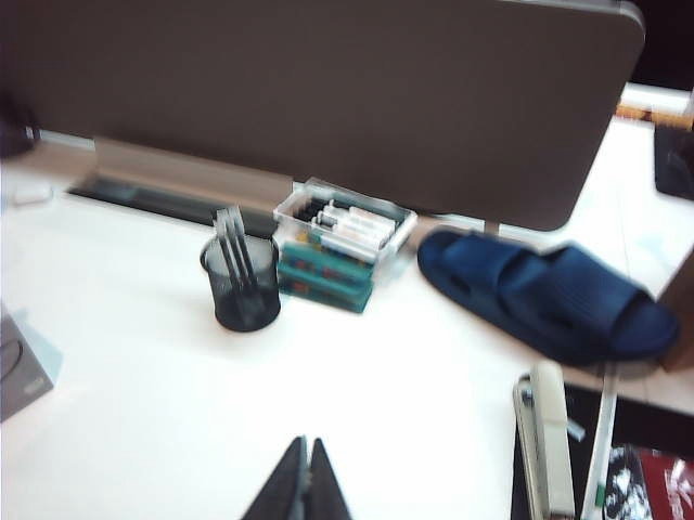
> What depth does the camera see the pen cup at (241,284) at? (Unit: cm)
About 57.9 centimetres.
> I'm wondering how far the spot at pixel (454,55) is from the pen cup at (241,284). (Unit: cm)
Roughly 38.4 centimetres.
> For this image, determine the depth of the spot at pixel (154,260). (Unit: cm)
Somewhere near 71.0 centimetres.
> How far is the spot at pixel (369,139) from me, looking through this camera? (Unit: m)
About 0.729 metres.
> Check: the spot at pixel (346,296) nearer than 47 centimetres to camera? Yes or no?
no
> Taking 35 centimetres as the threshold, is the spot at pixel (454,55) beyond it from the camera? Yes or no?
yes
